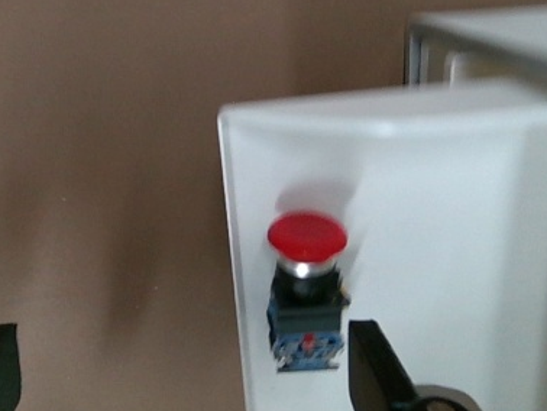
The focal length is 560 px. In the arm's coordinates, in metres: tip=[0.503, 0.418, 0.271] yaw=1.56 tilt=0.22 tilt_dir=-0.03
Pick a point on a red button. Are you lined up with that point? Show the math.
Red button: pixel (306, 236)
Where the gripper would land: (203, 85)
Offset right in the picture ≈ 0.047 m
Offset up in the picture ≈ -0.013 m
Picture right, in the arm's axes = (cos(yaw), sin(yaw)) = (cos(1.56), sin(1.56)) = (0.011, 1.000)
Picture up, in the arm's axes = (-sin(yaw), cos(yaw)) = (-1.000, 0.011)
Move = offset right · picture right + offset up · picture up = 0.047 · (0.011, 1.000) + (-0.013) · (-1.000, 0.011) = (0.014, 0.047) m
Target = tip + move = (0.503, 0.418) + (0.014, 0.047) = (0.517, 0.465) m
Length of the move = √(0.014² + 0.047²) = 0.049 m
Lined up (within 0.02 m)? 0.049 ≥ 0.02, so no
